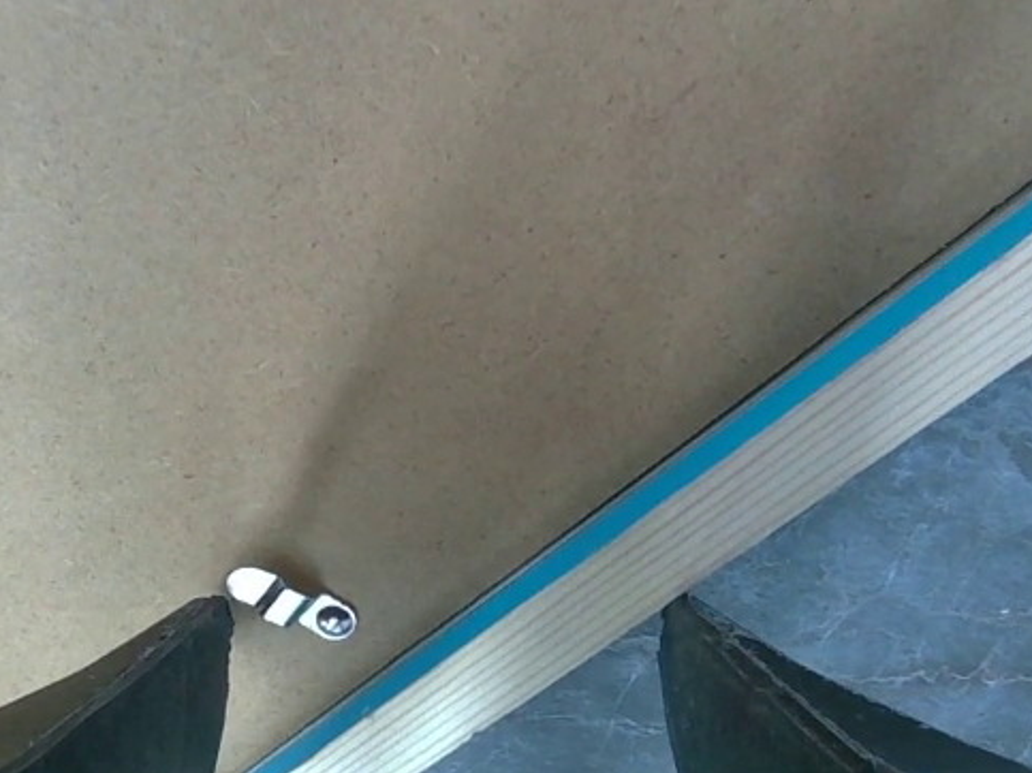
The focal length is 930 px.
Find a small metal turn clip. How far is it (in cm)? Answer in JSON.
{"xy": [321, 613], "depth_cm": 15.7}
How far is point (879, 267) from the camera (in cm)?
13.1
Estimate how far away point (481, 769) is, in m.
0.183
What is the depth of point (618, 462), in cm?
14.4
